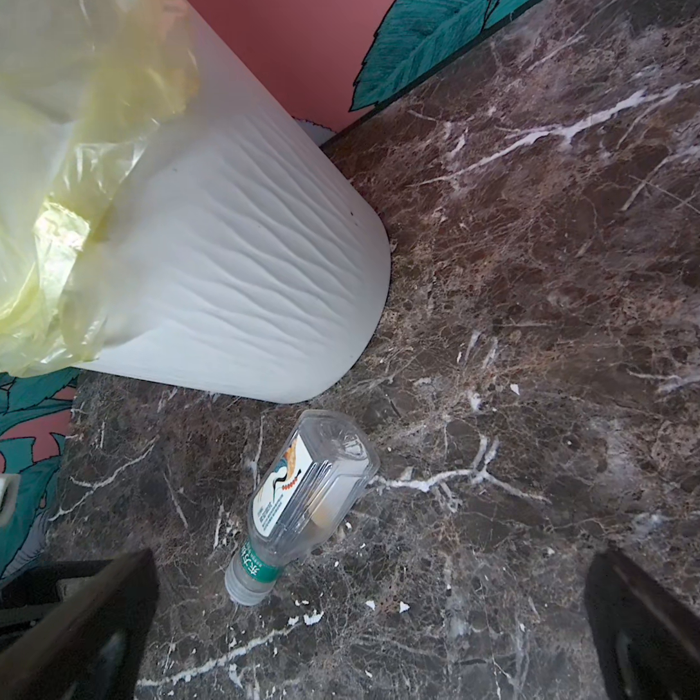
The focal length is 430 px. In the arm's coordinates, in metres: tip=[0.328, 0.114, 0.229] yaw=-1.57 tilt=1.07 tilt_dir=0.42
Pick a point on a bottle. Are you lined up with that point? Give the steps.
Bottle: pixel (307, 502)
Where the gripper would land if lowered straight down: (585, 562)
Error right in the picture ≈ -0.162 m
Error up in the picture ≈ 0.036 m
Picture right, in the arm's axes = (cos(yaw), sin(yaw)) = (cos(-1.57), sin(-1.57)) = (0.001, -1.000)
Picture up, in the arm's axes = (-sin(yaw), cos(yaw)) = (1.000, 0.001)
Move = error right × picture right + error up × picture up = -0.162 × (0.001, -1.000) + 0.036 × (1.000, 0.001) = (0.036, 0.162) m
Goal = tip + move = (0.328, 0.114) + (0.036, 0.162) = (0.364, 0.276) m
Distance to move = √(0.036² + 0.162²) = 0.166 m
Lined up (within 0.02 m)? 0.166 ≥ 0.02, so no
